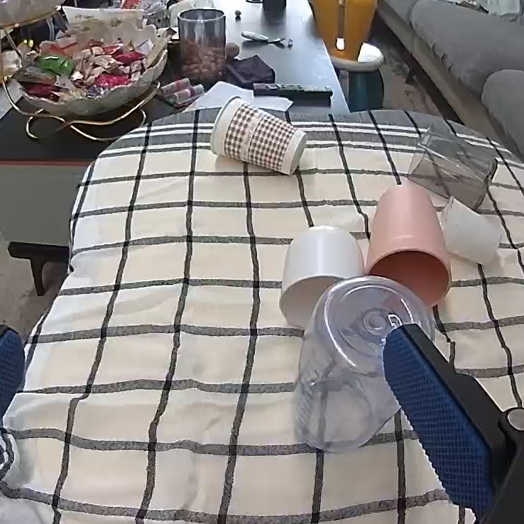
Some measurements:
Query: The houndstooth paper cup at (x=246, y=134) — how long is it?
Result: 3.9 inches
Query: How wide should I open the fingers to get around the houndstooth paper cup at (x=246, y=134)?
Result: 2.3 inches
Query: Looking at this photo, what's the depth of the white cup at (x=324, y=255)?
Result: 12.3 inches
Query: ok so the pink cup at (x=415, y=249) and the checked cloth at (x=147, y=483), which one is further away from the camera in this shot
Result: the pink cup
